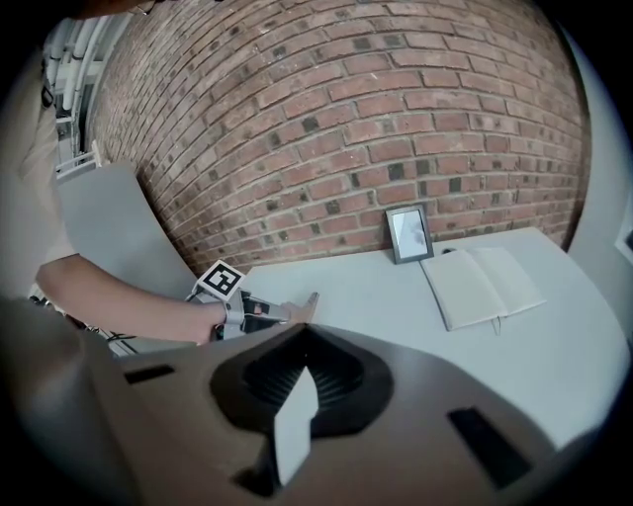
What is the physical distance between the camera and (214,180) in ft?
1.446

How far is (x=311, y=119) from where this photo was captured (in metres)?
0.300

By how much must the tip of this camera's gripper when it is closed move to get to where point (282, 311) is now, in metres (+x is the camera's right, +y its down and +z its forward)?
(-0.052, 0.071, 0.190)

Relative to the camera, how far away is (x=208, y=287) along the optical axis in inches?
8.69

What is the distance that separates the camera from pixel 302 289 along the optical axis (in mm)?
446

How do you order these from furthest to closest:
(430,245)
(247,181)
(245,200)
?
(245,200), (247,181), (430,245)

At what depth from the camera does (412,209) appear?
0.362 m

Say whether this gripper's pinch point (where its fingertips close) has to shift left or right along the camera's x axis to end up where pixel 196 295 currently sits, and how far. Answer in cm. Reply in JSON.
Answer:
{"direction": "left", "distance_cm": 20.1}

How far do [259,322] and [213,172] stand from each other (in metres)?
0.501

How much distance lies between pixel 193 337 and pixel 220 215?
470 millimetres

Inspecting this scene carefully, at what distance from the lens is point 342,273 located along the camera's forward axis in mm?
440

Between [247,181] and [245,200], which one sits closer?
[247,181]

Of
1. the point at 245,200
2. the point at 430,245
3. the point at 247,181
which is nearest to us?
the point at 430,245

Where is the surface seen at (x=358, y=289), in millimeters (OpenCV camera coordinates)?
(124, 95, 372)

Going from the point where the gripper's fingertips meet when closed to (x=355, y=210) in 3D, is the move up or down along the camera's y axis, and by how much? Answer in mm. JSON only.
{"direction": "up", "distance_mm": 177}

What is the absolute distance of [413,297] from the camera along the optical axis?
0.289 meters

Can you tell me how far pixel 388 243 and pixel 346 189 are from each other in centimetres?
22.1

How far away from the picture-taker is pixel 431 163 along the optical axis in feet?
0.965

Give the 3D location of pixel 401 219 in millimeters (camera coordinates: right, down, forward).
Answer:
(250, -91, 372)

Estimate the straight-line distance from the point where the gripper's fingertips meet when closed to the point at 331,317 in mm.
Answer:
254

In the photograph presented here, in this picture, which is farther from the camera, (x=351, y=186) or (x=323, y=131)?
(x=351, y=186)

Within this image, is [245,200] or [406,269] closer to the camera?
[406,269]

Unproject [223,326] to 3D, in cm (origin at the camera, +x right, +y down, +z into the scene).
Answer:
(-14.8, 12.5, 21.6)

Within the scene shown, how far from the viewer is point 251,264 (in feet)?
2.113

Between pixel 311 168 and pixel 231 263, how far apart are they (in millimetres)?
559

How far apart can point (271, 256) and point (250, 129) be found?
1.456ft

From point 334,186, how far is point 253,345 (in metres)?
0.409
